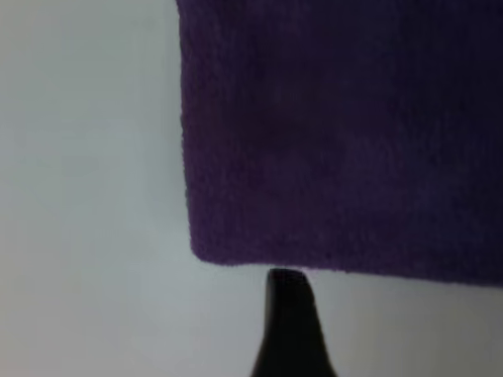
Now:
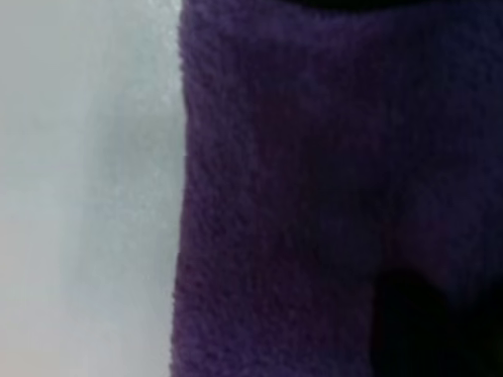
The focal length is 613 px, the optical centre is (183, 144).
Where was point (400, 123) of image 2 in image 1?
[306, 16]
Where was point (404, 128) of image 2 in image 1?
[309, 19]
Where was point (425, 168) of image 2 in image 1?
[324, 44]
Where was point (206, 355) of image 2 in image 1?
[195, 179]
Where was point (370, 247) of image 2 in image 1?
[294, 99]
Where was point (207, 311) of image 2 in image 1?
[194, 150]
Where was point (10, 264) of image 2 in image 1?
[71, 131]
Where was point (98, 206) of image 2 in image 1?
[124, 89]
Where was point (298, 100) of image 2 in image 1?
[241, 5]
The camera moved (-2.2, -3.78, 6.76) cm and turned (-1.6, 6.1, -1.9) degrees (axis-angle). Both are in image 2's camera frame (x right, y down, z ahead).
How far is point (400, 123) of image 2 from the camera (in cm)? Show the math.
Same point in image 1: (306, 16)
Lens distortion: small
Without the rotation = (306, 16) rotated by (1.6, -6.1, 1.9) degrees = (244, 3)
Shift in x = 244 - 400 = -156 px
Pixels from centre = 244 - 183 = 61 px
Depth = (focal length × move right - pixels from centre × move ahead) / shift = (613 × (-2.2) - 61 × 6.76) / (-156) = (-1348.6 - 412.36) / (-156) = -1760.96 / (-156) = 11.3 cm
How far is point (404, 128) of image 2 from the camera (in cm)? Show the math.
Same point in image 1: (309, 19)
Lens distortion: small
Without the rotation = (309, 19) rotated by (1.6, -6.1, 1.9) degrees = (247, 6)
Shift in x = 247 - 404 = -157 px
Pixels from centre = 247 - 183 = 64 px
Depth = (focal length × move right - pixels from centre × move ahead) / shift = (613 × (-2.2) - 64 × 6.76) / (-157) = (-1348.6 - 432.64) / (-157) = -1781.24 / (-157) = 11.3 cm
